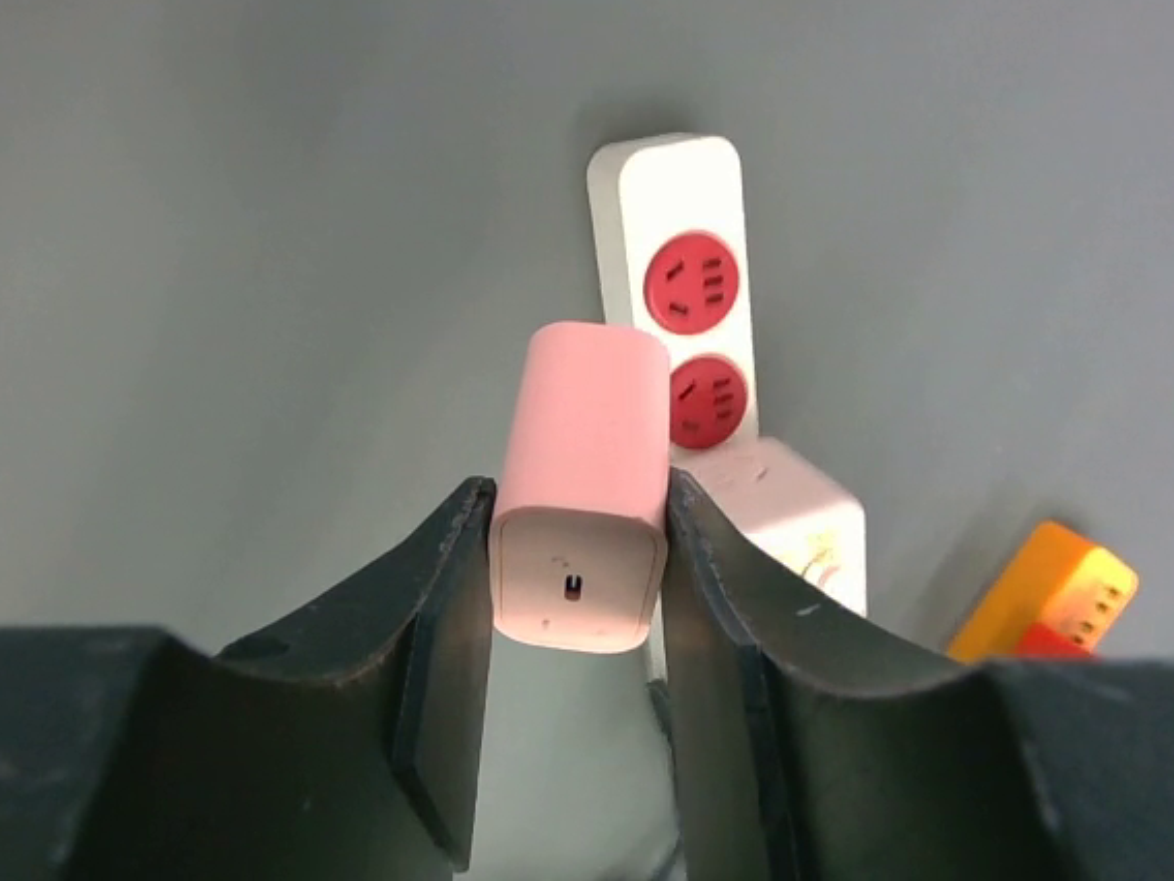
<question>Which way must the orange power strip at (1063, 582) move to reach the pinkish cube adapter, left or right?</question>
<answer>left</answer>
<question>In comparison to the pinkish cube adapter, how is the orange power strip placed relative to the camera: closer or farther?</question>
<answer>farther</answer>
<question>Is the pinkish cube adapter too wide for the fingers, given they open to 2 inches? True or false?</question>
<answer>false</answer>
